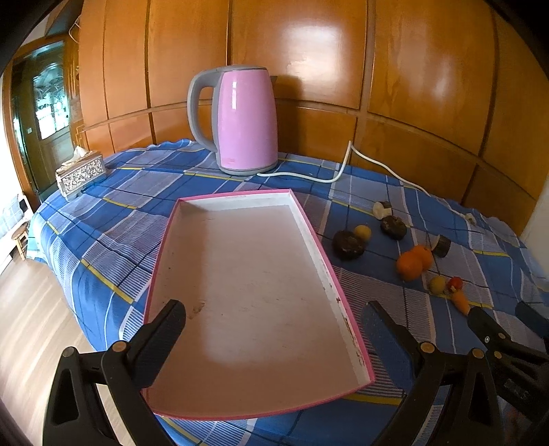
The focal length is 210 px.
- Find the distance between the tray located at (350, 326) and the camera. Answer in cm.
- Around 16.8 centimetres.
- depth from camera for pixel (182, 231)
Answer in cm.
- Around 29.4 centimetres.
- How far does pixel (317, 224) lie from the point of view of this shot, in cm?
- Around 31.9 centimetres.
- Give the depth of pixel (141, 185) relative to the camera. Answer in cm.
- Around 43.7 centimetres.
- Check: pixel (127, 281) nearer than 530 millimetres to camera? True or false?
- True.
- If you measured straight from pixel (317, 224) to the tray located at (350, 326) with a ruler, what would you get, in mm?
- Around 181 millimetres.
